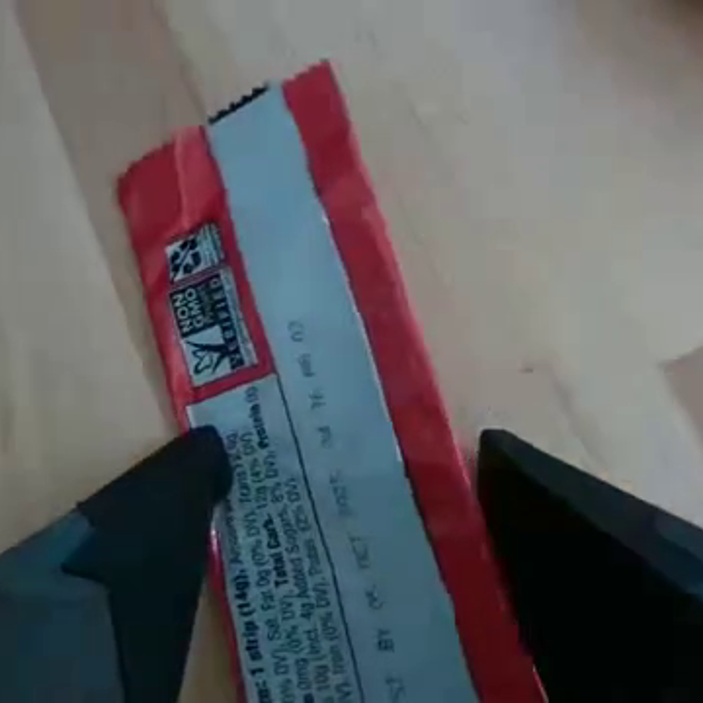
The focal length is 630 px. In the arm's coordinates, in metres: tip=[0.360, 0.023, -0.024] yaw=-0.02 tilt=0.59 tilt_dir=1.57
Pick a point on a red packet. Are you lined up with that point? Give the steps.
Red packet: pixel (299, 372)
Going straight down, the gripper lands at: (359, 461)
Offset right in the picture ≈ -0.010 m
Offset up in the picture ≈ 0.013 m
Picture right, in the arm's axes = (cos(yaw), sin(yaw)) = (cos(-0.02), sin(-0.02)) = (1.000, -0.020)
Picture up, in the arm's axes = (-sin(yaw), cos(yaw)) = (0.020, 1.000)
Move = offset right × picture right + offset up × picture up = -0.010 × (1.000, -0.020) + 0.013 × (0.020, 1.000) = (-0.010, 0.013) m
Target = tip + move = (0.360, 0.023) + (-0.010, 0.013) = (0.350, 0.036) m
Distance to move = √((-0.010)² + 0.013²) = 0.016 m
Lined up (within 0.02 m)? 0.016 < 0.02, so yes
